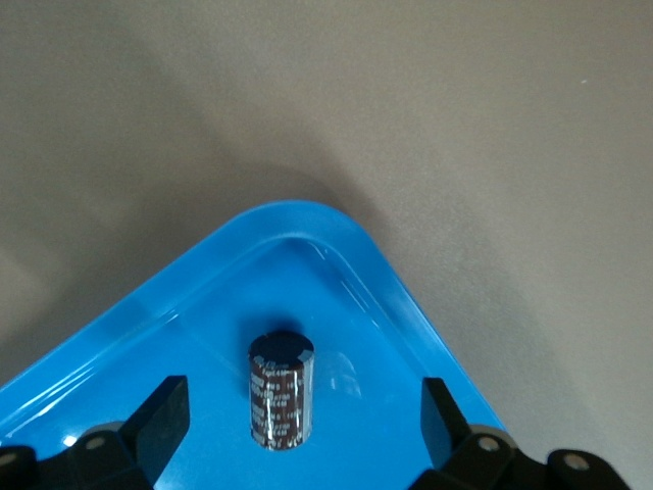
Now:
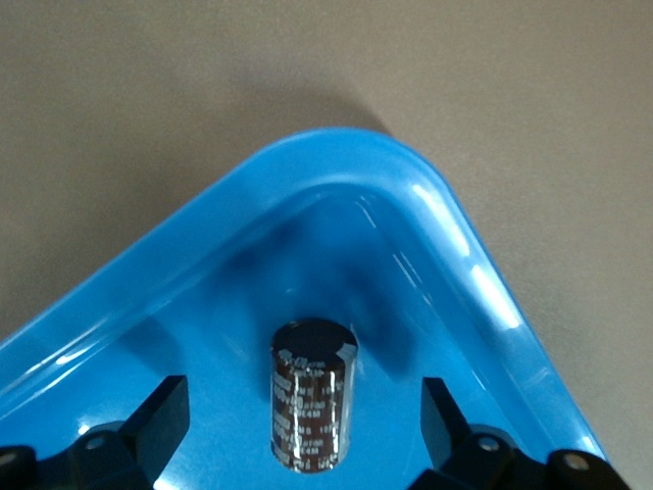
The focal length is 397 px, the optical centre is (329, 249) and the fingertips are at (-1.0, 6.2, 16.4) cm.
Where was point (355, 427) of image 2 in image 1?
[317, 414]
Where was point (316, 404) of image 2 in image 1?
[283, 396]
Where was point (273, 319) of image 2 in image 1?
[250, 332]
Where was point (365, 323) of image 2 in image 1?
[321, 334]
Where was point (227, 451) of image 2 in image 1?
[215, 441]
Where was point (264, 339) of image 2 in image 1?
[243, 349]
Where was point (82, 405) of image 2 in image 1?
[82, 415]
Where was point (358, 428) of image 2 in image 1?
[319, 415]
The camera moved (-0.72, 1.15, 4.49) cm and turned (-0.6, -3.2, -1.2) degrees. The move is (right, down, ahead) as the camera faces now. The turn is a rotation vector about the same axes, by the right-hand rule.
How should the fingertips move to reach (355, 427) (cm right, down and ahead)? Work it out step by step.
Same point in image 1: (317, 414)
Lens distortion: small
With the camera's turn undone = (317, 414) rotated by (0.6, 3.2, 1.2) degrees = (336, 409)
Disparity in x = 336 - 355 = -19 px
Pixels from centre = 336 - 329 = 7 px
Depth = (focal length * move right - pixels from centre * move ahead) / disparity = (397 * (-0.72) - 7 * 4.49) / (-19) = (-285.84 - 31.43) / (-19) = -317.27 / (-19) = 16.7 cm
Right of the camera = (x - centre x) * depth / focal length = (355 - 329) * 16.7 / 397 = 1.1 cm
Down from the camera = (y - centre y) * depth / focal length = (427 - 249) * 16.7 / 397 = 7.5 cm
Offset = (right, down, depth) - fingertips = (1.1, 7.5, 16.7) - (-1.0, 6.2, 16.4) = (2.1, 1.3, 0.3) cm
Between the fingers? maybe
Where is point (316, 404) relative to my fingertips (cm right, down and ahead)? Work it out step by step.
Same point in image 1: (283, 396)
Lens distortion: small
With the camera's turn undone = (283, 396) rotated by (0.6, 3.2, 1.2) degrees = (302, 390)
Disparity in x = 302 - 316 = -14 px
Pixels from centre = 302 - 329 = -27 px
Depth = (focal length * move right - pixels from centre * move ahead) / disparity = (397 * (-0.72) - (-27) * 4.49) / (-14) = (-285.84 - (-121.23)) / (-14) = -164.61 / (-14) = 11.8 cm
Right of the camera = (x - centre x) * depth / focal length = (316 - 329) * 11.8 / 397 = -0.4 cm
Down from the camera = (y - centre y) * depth / focal length = (404 - 249) * 11.8 / 397 = 4.6 cm
Offset = (right, down, depth) - fingertips = (-0.4, 4.6, 11.8) - (-1.0, 6.2, 16.4) = (0.6, -1.6, -4.6) cm
Between the fingers? no
